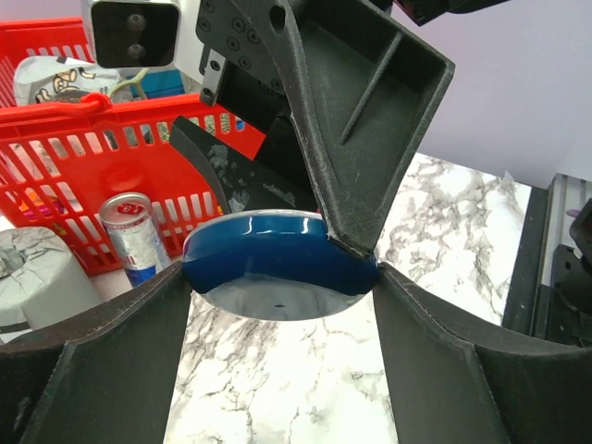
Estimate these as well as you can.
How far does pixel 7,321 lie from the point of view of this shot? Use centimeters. The distance from the camera to pixel 7,321 is 32.0 centimeters.
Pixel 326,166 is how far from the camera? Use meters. From the viewpoint of this photo, pixel 326,166 is 0.112 meters away.
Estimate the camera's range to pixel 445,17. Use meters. From the viewpoint of this photo, pixel 445,17 is 0.606 meters away.
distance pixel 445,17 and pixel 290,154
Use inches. The Euclidean distance from pixel 445,17 to pixel 290,154 measures 22.4 inches.
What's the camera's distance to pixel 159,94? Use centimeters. Relative to the camera, pixel 159,94 sits at a depth of 56.8 centimeters.
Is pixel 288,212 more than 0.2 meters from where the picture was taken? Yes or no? No.
